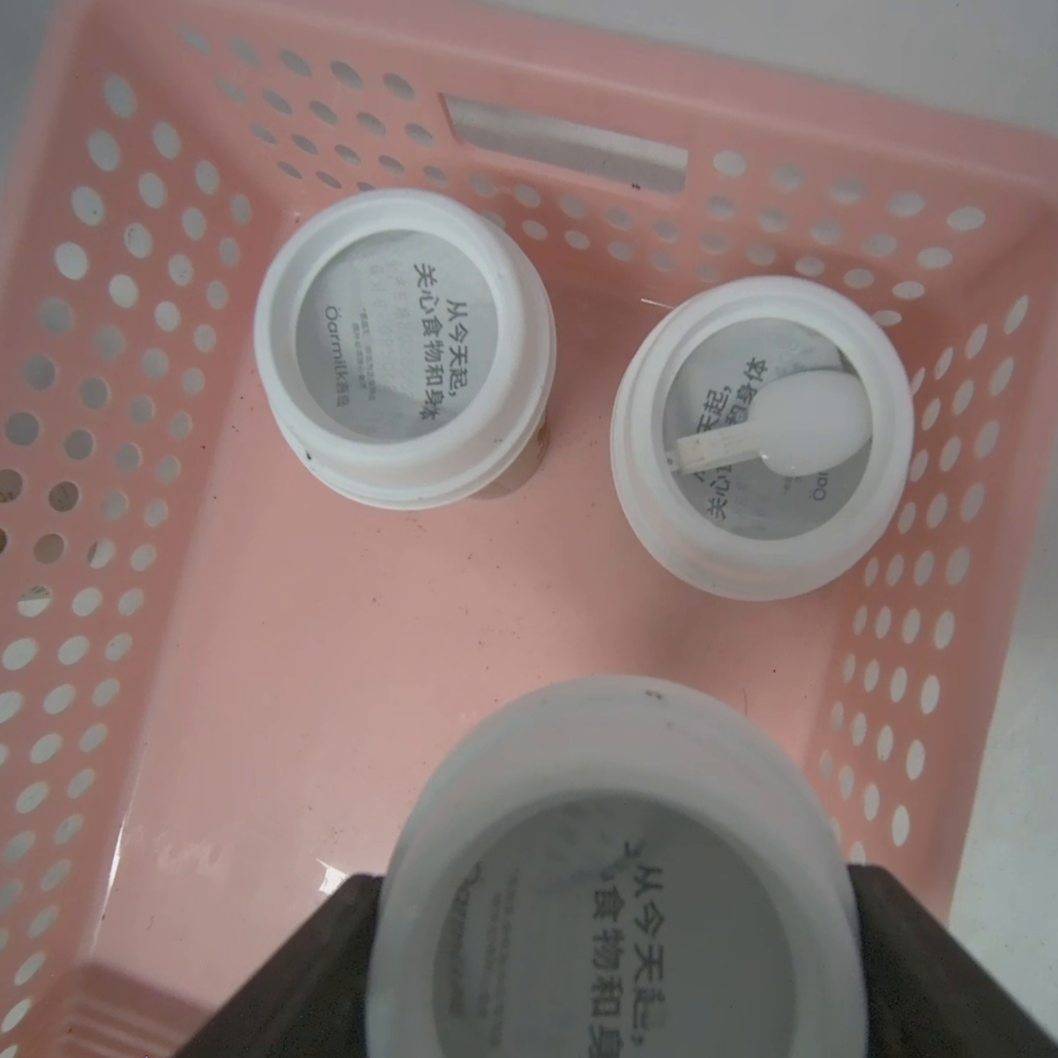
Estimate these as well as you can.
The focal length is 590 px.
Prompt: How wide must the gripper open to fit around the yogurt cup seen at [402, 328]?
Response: 7.3cm

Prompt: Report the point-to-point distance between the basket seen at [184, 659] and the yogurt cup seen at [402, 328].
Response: 15.5cm

